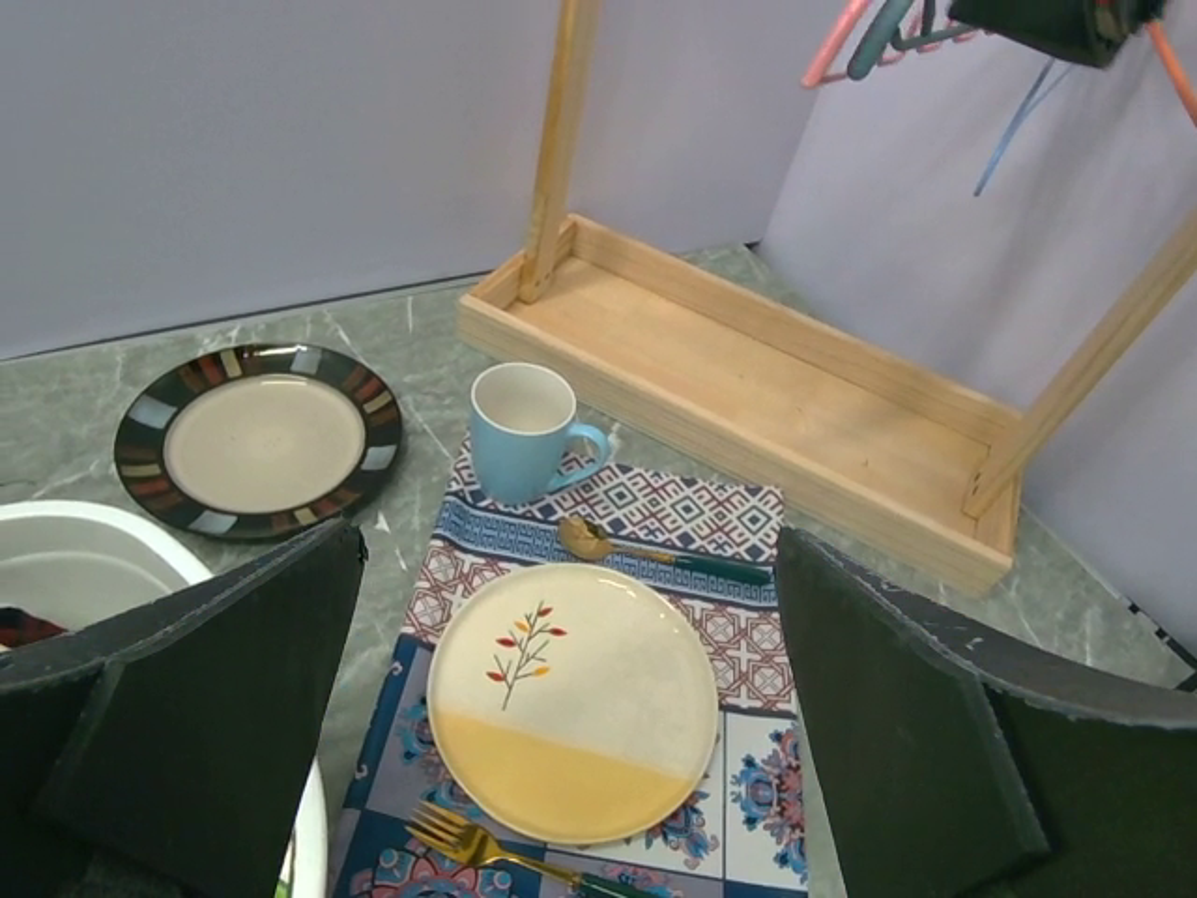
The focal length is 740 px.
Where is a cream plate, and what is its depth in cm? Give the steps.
Pixel: (575, 700)
Endpoints: (429, 704), (717, 704)
Span in the image = 717 - 429 = 288 px
True span ≈ 20.6 cm
Distance = focal length * true span / span in the image = 740 * 20.6 / 288 = 52.9 cm
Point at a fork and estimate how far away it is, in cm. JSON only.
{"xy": [438, 827], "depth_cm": 45.2}
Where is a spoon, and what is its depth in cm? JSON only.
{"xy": [580, 534], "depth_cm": 60.3}
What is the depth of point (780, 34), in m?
0.82
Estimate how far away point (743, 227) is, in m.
1.02
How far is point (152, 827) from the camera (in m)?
0.08
